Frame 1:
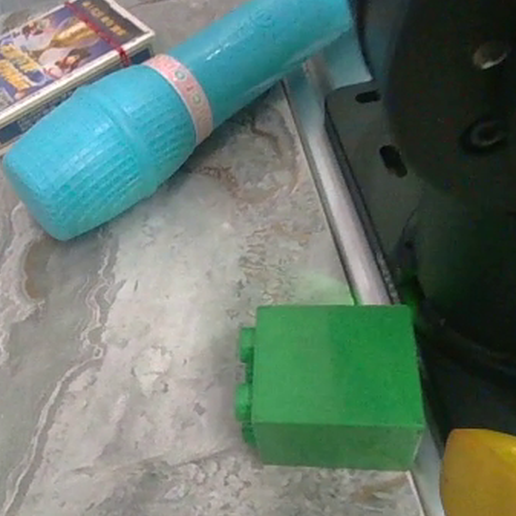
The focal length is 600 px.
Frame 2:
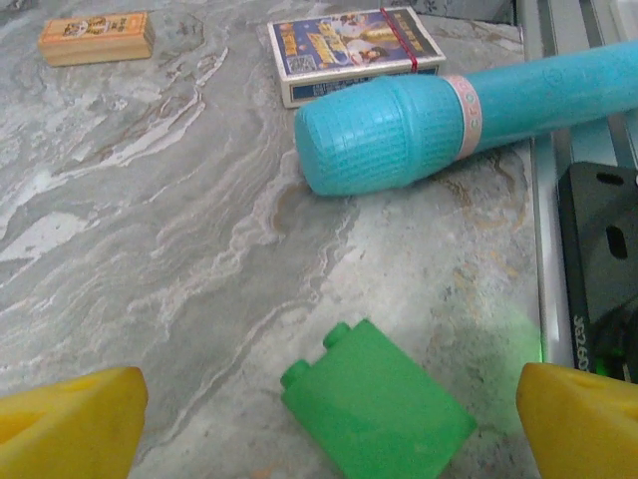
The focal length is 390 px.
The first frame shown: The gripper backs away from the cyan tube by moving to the right.
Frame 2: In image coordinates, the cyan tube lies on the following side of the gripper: right.
